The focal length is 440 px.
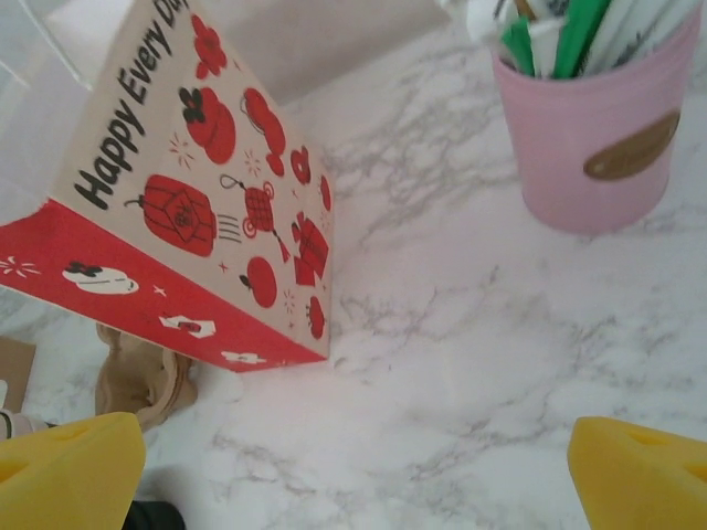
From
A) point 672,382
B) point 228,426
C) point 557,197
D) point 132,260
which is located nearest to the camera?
point 132,260

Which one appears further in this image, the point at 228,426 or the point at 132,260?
the point at 228,426

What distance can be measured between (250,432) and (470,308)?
228 mm

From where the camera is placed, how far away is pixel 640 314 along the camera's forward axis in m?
0.298

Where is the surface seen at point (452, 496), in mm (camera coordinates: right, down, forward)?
(69, 159, 301)

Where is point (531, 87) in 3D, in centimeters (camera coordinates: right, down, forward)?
(9.6, -9.8, 23.3)

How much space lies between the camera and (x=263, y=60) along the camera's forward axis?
22.90 inches

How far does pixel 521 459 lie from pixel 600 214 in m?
0.182

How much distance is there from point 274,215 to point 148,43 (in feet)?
0.481

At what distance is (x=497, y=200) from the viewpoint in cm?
38.9

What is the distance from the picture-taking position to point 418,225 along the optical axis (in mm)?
416

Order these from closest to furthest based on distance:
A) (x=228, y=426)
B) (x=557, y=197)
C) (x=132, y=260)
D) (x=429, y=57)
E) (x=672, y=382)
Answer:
(x=132, y=260) < (x=672, y=382) < (x=557, y=197) < (x=228, y=426) < (x=429, y=57)

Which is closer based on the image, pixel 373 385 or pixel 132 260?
pixel 132 260

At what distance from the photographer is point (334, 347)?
0.399 m

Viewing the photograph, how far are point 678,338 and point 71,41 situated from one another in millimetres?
481

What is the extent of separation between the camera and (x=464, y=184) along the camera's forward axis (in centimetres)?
41.2

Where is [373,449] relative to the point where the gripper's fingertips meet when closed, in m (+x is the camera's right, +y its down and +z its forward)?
(0.016, 0.106, 0.247)

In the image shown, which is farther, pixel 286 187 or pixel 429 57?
pixel 429 57

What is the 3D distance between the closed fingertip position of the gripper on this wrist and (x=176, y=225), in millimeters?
201

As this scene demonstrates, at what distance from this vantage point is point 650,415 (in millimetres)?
270

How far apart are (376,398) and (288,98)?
446 mm

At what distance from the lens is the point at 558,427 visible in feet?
0.951

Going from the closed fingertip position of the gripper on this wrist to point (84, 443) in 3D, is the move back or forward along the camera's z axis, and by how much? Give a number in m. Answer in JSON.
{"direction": "back", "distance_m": 0.017}

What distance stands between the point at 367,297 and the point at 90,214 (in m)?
0.251

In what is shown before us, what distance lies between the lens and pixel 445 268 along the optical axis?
38.2cm

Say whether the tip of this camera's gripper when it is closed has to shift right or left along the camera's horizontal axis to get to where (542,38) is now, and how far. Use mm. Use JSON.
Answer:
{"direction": "right", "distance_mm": 82}

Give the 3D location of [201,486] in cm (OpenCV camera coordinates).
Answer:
(-13.9, 20.0, 39.7)
